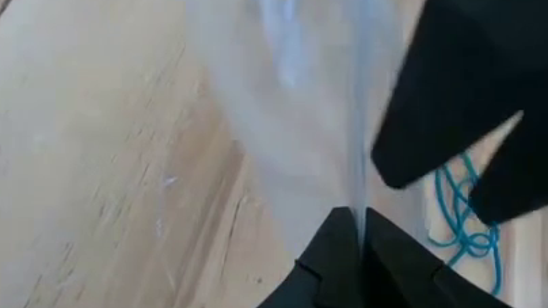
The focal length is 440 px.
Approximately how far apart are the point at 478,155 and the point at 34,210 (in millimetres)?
292

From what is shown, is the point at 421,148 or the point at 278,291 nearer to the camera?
the point at 278,291

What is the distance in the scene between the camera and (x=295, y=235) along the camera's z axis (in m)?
0.241

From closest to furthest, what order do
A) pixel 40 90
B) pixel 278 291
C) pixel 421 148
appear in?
pixel 278 291 → pixel 421 148 → pixel 40 90

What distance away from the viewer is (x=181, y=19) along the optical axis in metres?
0.248

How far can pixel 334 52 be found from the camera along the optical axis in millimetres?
292

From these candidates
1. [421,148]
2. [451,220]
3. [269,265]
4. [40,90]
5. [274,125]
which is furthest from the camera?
[451,220]

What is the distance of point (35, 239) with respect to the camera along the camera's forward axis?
189 mm

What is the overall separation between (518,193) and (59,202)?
178 mm

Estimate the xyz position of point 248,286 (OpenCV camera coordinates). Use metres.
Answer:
(-0.012, 0.066, 0.222)

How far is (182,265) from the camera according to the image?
0.692ft

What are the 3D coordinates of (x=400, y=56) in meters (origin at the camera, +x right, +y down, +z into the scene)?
(0.095, -0.073, 0.320)

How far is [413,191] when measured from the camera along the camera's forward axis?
0.945 ft

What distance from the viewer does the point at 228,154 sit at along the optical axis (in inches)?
9.36

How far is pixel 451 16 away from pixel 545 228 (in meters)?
0.336

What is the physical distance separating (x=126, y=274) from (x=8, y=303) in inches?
1.71

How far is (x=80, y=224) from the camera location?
0.198 metres

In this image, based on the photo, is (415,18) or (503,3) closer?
(503,3)

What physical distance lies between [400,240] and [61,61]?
18.9 centimetres

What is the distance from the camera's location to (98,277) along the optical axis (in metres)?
0.195

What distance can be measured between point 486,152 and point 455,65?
0.942 ft

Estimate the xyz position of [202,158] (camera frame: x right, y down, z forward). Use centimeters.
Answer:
(-3.6, 0.2, 23.1)
